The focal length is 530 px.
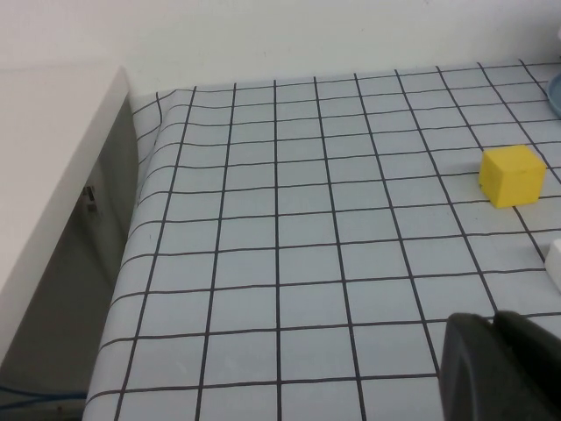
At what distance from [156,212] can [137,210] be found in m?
0.026

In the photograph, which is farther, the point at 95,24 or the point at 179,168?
the point at 95,24

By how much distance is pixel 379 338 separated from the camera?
1.146 feet

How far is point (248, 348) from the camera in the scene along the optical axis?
0.350 meters

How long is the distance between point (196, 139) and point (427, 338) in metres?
0.330

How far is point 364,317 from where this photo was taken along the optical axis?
1.191 feet

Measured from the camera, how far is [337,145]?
538 mm

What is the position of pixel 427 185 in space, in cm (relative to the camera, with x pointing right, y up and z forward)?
(12.8, 2.6, 47.3)

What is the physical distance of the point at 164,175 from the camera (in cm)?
51.6

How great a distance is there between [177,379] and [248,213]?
0.549 feet

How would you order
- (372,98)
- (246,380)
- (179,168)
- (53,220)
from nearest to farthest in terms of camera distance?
(246,380) → (53,220) → (179,168) → (372,98)

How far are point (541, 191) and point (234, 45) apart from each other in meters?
0.381

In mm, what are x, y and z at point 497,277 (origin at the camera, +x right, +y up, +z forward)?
(153, -44, 382)

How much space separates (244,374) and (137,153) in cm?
42.0

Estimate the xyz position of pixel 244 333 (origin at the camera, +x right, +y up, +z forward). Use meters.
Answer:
(-0.026, -0.080, 0.359)

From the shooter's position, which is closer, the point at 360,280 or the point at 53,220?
the point at 360,280

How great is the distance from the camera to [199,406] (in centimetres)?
31.9

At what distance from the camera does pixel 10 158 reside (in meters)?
0.492

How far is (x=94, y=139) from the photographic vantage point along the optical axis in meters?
0.544

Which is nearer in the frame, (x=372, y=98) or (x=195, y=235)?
(x=195, y=235)

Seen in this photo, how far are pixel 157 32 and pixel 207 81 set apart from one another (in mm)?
80

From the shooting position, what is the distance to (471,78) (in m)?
0.630

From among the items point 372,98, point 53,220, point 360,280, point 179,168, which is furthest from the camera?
point 372,98
